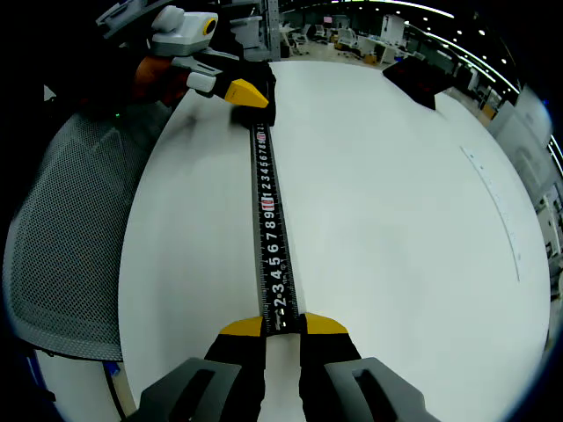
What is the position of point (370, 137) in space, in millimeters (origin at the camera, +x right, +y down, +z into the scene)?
(110, -107, 199)

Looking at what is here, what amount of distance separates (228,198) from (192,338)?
0.127 meters

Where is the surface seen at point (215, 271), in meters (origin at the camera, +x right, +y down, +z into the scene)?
(-0.054, 0.038, 0.137)

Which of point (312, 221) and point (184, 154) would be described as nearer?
point (312, 221)

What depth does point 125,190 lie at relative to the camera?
19.8 cm

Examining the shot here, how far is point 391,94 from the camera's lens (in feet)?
0.876

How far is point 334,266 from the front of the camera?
0.136m

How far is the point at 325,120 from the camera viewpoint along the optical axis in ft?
0.704

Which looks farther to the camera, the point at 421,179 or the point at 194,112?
the point at 194,112

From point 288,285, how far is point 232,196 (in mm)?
97

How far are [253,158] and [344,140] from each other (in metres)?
0.108

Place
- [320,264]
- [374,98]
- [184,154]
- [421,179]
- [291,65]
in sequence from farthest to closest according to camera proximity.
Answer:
[291,65] → [374,98] → [184,154] → [421,179] → [320,264]

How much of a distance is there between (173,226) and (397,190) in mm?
224

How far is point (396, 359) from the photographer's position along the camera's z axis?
9.8 centimetres

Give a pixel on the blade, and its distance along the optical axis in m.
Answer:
(268,229), 0.143 m

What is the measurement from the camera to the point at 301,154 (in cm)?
18.7

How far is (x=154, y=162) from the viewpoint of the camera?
0.202m

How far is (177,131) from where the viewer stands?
0.761 feet
